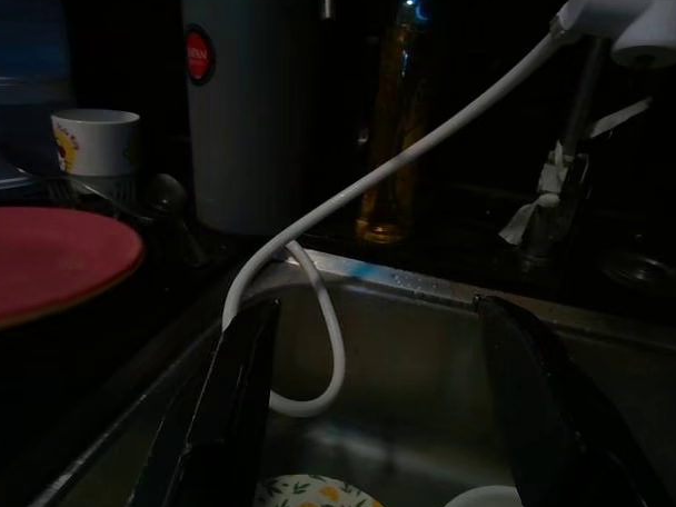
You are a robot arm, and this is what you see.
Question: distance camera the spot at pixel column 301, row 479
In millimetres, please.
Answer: Roughly 430 mm.

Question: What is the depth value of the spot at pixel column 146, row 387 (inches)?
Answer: Roughly 11.0 in.

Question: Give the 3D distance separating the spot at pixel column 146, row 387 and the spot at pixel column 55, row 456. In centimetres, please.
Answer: Roughly 6.5 cm.

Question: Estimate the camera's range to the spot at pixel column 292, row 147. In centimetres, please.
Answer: Roughly 40.7 cm.

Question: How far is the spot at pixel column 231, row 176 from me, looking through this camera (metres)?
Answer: Roughly 0.405 m.

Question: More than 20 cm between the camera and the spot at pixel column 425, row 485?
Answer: Yep.

